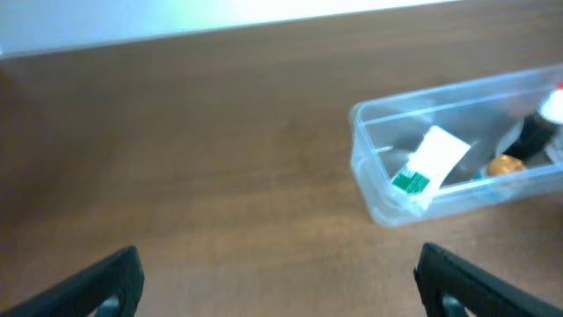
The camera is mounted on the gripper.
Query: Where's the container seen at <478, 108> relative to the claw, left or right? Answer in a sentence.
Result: To reach the container seen at <478, 108>, the hand has to go right.
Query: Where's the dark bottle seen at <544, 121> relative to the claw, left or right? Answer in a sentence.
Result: To reach the dark bottle seen at <544, 121>, the hand has to go right.
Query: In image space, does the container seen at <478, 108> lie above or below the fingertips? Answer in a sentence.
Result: In the photo, the container seen at <478, 108> is above the fingertips.
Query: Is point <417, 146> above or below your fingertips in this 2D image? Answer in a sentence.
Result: In the 2D image, point <417, 146> is above the fingertips.
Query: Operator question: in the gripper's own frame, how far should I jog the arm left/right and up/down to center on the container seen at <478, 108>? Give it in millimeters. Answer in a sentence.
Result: To center the container seen at <478, 108> on the tool axis, the gripper moves 269 mm right and 37 mm down.
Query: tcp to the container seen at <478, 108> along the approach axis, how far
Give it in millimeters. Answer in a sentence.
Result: Counting only the direction the gripper points, the container seen at <478, 108> is ahead of the jaw tips by 310 mm.
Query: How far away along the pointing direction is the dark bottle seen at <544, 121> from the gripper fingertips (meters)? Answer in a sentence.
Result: Along the tool axis, the dark bottle seen at <544, 121> sits beyond the tool tip by 0.250 m.
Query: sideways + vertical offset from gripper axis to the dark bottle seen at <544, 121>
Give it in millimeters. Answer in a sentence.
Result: The sideways and vertical offset from the gripper's axis to the dark bottle seen at <544, 121> is 311 mm right and 36 mm down.
